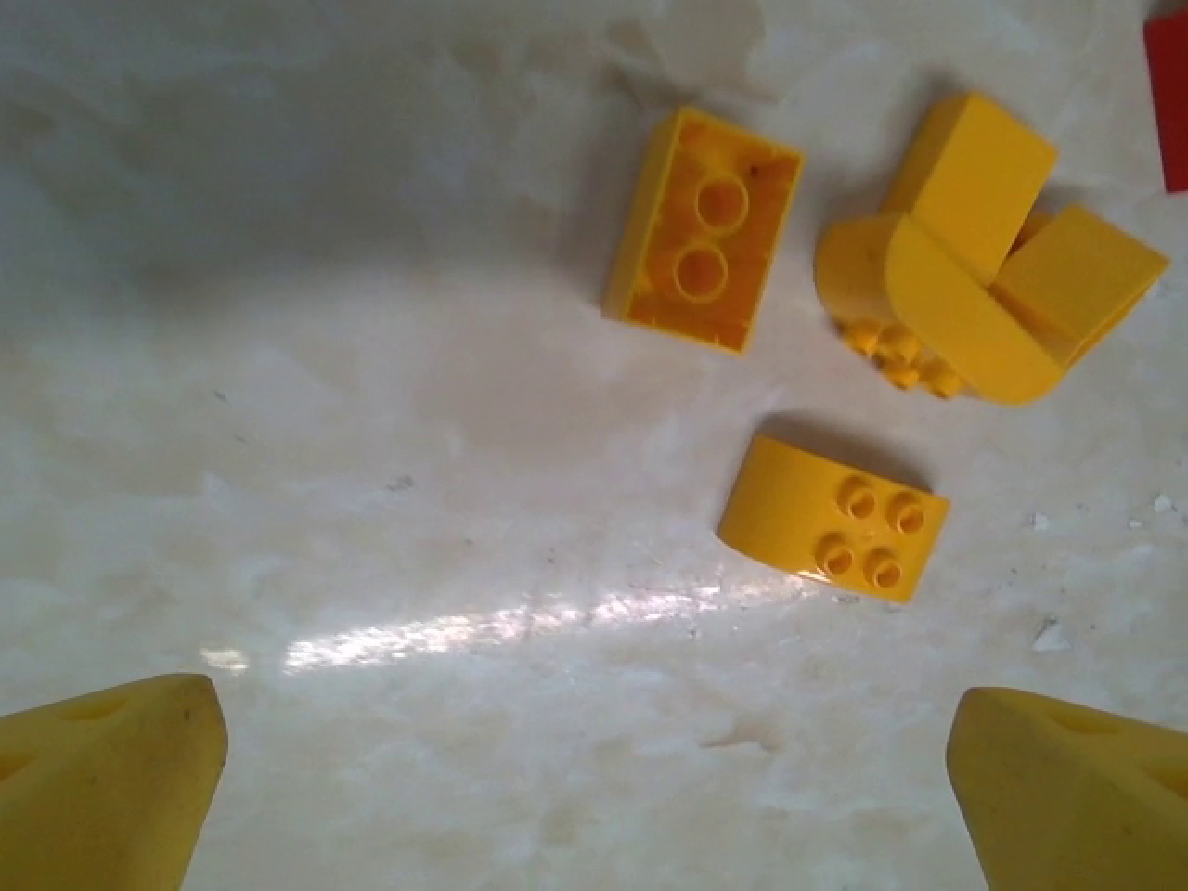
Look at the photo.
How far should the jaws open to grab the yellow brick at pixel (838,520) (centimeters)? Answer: 3.1 cm.
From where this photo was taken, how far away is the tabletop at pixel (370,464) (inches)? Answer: 7.1 in.
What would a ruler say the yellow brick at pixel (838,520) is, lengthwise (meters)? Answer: 0.058 m.
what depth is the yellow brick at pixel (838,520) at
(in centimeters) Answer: 19.2 cm.
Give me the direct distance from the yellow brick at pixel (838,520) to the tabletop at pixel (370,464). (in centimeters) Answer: 12.1 cm.
